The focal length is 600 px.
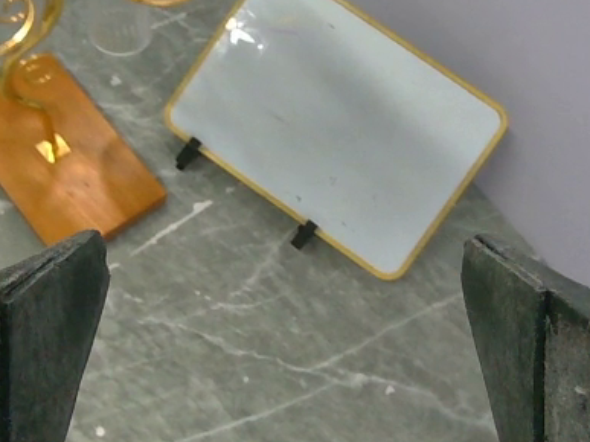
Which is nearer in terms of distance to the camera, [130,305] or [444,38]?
[130,305]

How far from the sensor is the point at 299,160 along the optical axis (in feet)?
2.008

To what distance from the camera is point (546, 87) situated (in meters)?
0.569

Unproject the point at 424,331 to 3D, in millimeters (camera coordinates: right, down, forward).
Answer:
(134, 113, 626)

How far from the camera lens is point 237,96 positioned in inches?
24.10

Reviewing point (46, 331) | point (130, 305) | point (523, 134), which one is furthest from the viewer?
point (523, 134)

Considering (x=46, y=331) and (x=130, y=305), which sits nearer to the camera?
(x=46, y=331)

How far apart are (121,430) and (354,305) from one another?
24.6 cm

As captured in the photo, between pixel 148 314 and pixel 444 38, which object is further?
pixel 444 38

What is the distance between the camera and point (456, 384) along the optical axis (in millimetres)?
611

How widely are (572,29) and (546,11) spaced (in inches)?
1.13

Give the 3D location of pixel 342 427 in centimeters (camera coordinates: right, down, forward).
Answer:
(4.4, 19.0, 56.9)

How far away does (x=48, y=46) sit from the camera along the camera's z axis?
2.154ft

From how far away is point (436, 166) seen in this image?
59.8 cm

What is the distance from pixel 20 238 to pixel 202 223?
170 millimetres

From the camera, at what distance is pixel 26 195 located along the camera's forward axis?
56.7cm

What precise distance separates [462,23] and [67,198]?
431 millimetres

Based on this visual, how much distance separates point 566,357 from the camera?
3.77 inches

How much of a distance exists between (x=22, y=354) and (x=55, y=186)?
0.509 metres

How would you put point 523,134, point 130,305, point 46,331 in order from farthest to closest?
point 523,134 > point 130,305 > point 46,331

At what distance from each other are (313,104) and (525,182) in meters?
0.253

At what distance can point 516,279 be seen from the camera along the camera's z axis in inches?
4.54

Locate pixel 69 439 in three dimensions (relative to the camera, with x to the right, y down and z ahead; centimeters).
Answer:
(-18.7, 18.0, 51.3)
